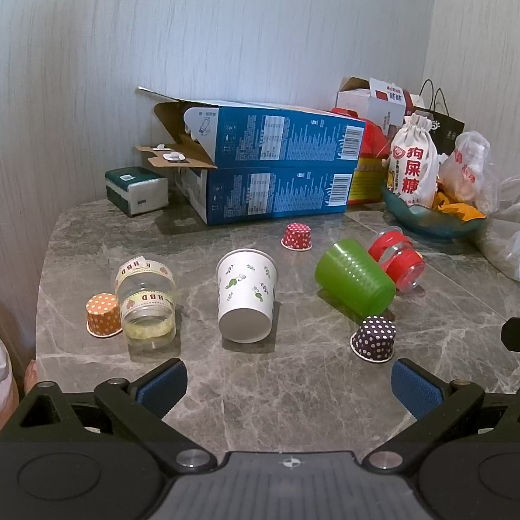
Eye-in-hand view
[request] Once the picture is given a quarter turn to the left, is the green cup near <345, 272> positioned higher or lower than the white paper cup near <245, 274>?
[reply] higher
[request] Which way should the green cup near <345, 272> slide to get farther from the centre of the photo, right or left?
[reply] right
